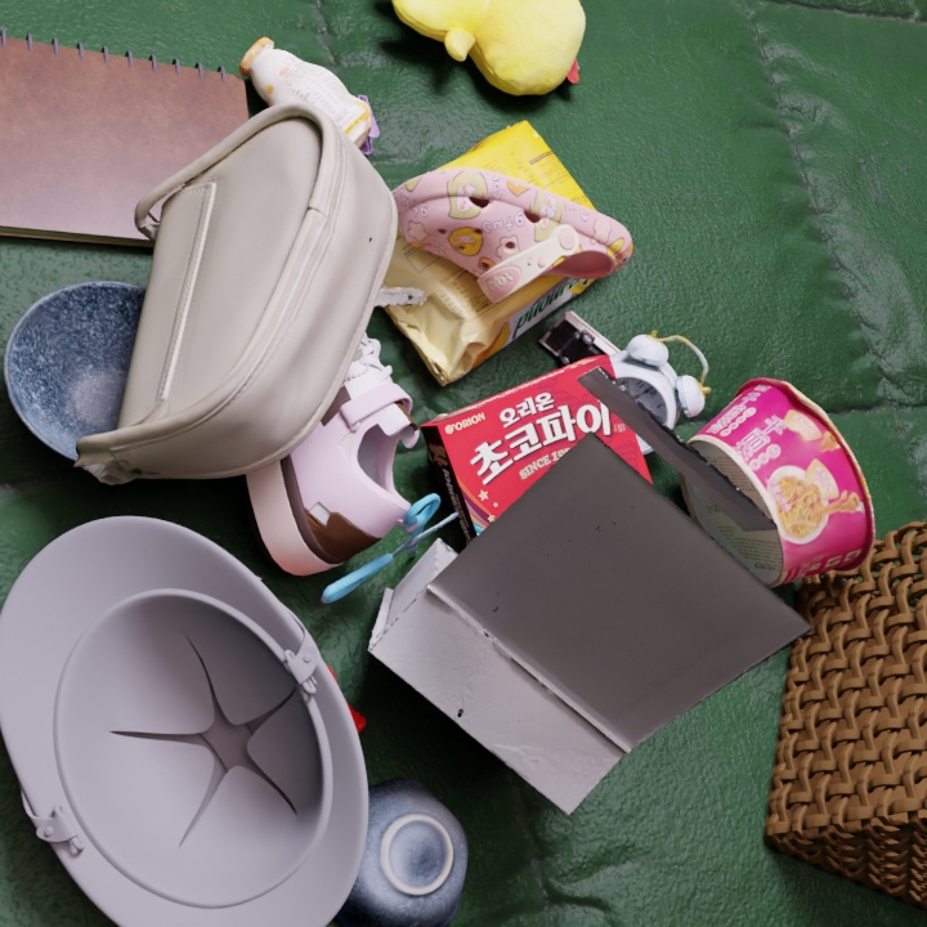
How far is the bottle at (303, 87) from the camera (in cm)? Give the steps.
Edge pixels: (241, 59), (379, 132)
Actual span ~ 12.6 cm
Span in pixels = sqrt((379 - 241)**2 + (132 - 59)**2) = 156 px
Focal length ~ 1180 px
Depth = focal length * actual span / span in pixels = 1180 * 12.6 / 156 = 95.3 cm
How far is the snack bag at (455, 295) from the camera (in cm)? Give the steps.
Edge pixels: (387, 315), (577, 181)
Actual span ~ 19.4 cm
Span in pixels = sqrt((577 - 387)**2 + (315 - 181)**2) = 232 px
Depth = focal length * actual span / span in pixels = 1180 * 19.4 / 232 = 98.7 cm
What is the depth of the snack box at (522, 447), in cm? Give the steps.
Edge pixels: (448, 496), (635, 432)
Actual span ~ 15.1 cm
Span in pixels = sqrt((635 - 448)**2 + (496 - 432)**2) = 198 px
Depth = focal length * actual span / span in pixels = 1180 * 15.1 / 198 = 90.0 cm
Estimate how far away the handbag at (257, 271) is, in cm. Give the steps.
Edge pixels: (296, 104), (202, 478)
Actual span ~ 24.7 cm
Span in pixels = sqrt((296 - 202)**2 + (478 - 104)**2) = 386 px
Depth = focal length * actual span / span in pixels = 1180 * 24.7 / 386 = 75.5 cm
